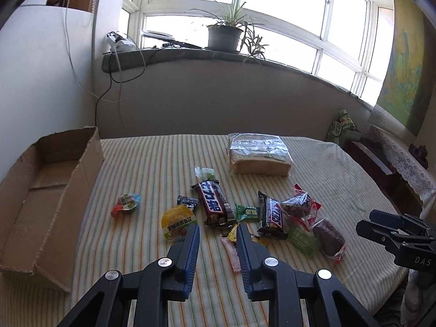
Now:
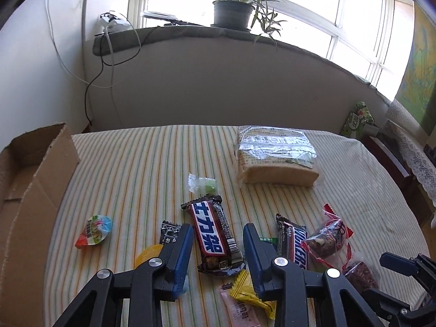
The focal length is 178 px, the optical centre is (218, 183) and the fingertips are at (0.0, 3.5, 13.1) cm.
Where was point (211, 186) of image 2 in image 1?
[211, 173]
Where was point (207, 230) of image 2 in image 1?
[210, 198]
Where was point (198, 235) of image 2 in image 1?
[204, 201]
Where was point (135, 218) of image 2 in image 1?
[156, 195]
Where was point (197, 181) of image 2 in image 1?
[201, 170]
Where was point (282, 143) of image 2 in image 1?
[262, 144]
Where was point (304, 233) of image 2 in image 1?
[279, 202]
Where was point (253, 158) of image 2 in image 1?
[240, 154]
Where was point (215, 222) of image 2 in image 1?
[215, 193]
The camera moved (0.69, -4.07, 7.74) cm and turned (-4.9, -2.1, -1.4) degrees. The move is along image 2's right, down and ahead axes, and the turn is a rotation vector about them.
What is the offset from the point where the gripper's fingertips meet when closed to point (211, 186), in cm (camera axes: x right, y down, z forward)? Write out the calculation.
Same point in image 1: (211, 173)
Lens distortion: small
With the camera's turn undone = (211, 173) rotated by (4.9, 2.1, 1.4) degrees = (218, 158)
Disparity in y = 158 - 186 = -28 px
Pixels from centre = 158 - 183 = -25 px
Depth = (focal length * move down - pixels from centre * move ahead) / disparity = (178 * (-4.07) - (-25) * 7.74) / (-28) = (-724.46 - (-193.5)) / (-28) = -530.96 / (-28) = 19.0 cm
Right of the camera = (x - centre x) * depth / focal length = (211 - 218) * 19.0 / 178 = -0.7 cm
Down from the camera = (y - centre y) * depth / focal length = (186 - 183) * 19.0 / 178 = 0.3 cm
From the fingertips = (right, down, depth) - fingertips = (-0.7, 0.3, 19.0) - (0.0, 3.5, 13.1) = (-0.7, -3.2, 5.9) cm
Is that point where the fingertips would close? no
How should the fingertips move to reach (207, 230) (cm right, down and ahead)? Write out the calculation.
Same point in image 1: (210, 198)
Lens distortion: small
With the camera's turn undone = (210, 198) rotated by (4.9, 2.1, 1.4) degrees = (216, 183)
Disparity in y = 183 - 230 = -47 px
Pixels from centre = 183 - 183 = 0 px
Depth = (focal length * move down - pixels from centre * move ahead) / disparity = (178 * (-4.07) - 0 * 7.74) / (-47) = (-724.46 - 0) / (-47) = -724.46 / (-47) = 15.4 cm
Right of the camera = (x - centre x) * depth / focal length = (207 - 218) * 15.4 / 178 = -1.0 cm
Down from the camera = (y - centre y) * depth / focal length = (230 - 183) * 15.4 / 178 = 4.1 cm
From the fingertips = (right, down, depth) - fingertips = (-1.0, 4.1, 15.4) - (0.0, 3.5, 13.1) = (-1.0, 0.6, 2.3) cm
Is that point where the fingertips would close? no
